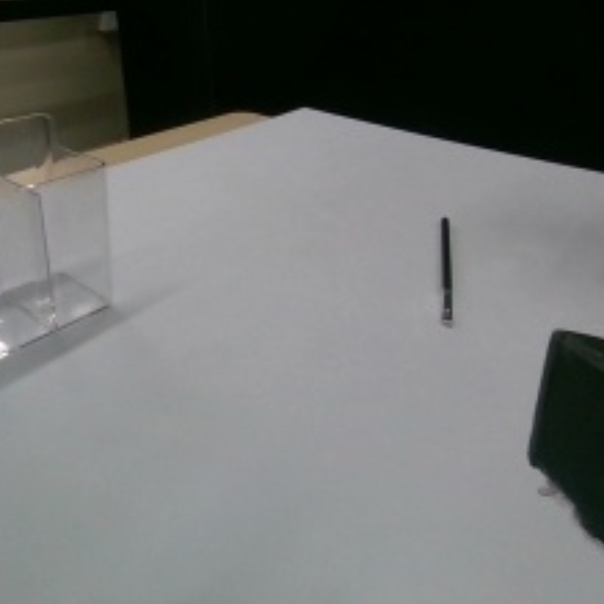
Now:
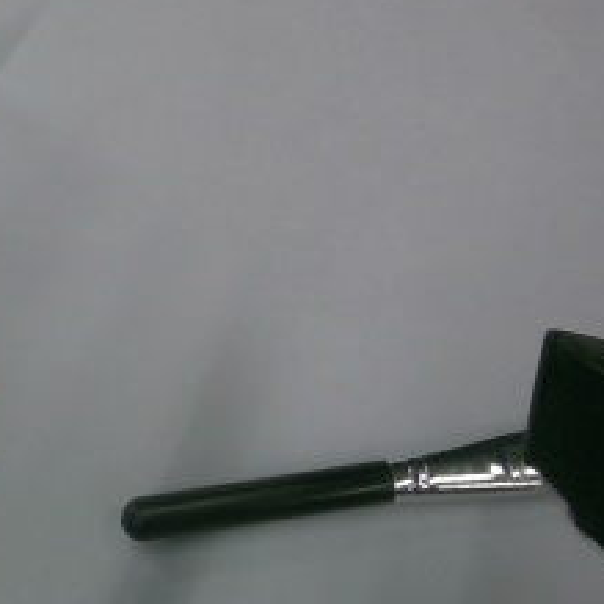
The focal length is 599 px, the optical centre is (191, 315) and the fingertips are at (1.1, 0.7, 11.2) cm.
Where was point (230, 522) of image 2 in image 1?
out of view
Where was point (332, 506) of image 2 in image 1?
out of view
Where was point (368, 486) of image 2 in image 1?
out of view
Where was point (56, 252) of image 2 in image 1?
[132, 430]
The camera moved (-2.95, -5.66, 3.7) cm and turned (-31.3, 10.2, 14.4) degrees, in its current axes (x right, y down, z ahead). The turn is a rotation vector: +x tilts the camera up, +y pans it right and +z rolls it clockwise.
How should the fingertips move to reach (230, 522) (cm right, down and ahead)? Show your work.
Match in image 1: out of view, so can't triangulate
Depth by eye ~ 16.2 cm
Right of the camera = (x - centre x) * depth / focal length = (230 - 191) * 16.2 / 599 = 1.1 cm
Down from the camera = (y - centre y) * depth / focal length = (522 - 315) * 16.2 / 599 = 5.6 cm
From the fingertips = (right, down, depth) - fingertips = (1.1, 5.6, 16.2) - (1.1, 0.7, 11.2) = (0.0, 4.9, 5.0) cm
Between the fingers? no
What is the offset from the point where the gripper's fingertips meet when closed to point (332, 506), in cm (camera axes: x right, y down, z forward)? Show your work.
Match in image 1: out of view, so can't triangulate
Depth by eye ~ 16.2 cm
Right of the camera = (x - centre x) * depth / focal length = (332 - 191) * 16.2 / 599 = 3.8 cm
Down from the camera = (y - centre y) * depth / focal length = (506 - 315) * 16.2 / 599 = 5.2 cm
From the fingertips = (right, down, depth) - fingertips = (3.8, 5.2, 16.2) - (1.1, 0.7, 11.2) = (2.7, 4.5, 5.0) cm
Between the fingers? no
